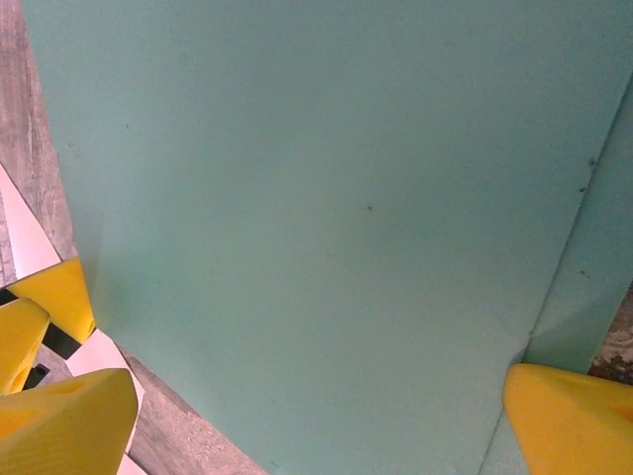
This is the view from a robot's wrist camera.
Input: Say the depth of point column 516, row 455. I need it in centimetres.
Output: 9.7
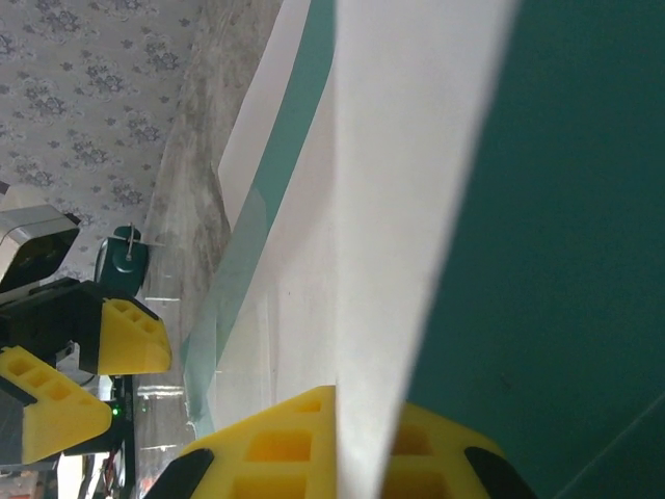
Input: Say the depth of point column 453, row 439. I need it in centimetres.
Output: 6.5
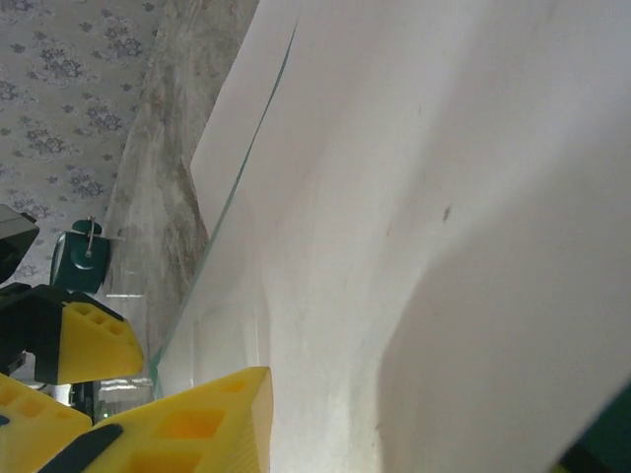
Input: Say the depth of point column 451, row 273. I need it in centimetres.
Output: 10.7
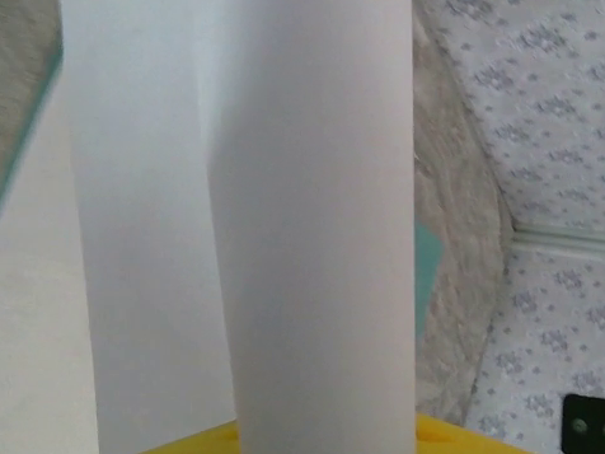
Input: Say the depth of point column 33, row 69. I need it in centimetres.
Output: 22.8
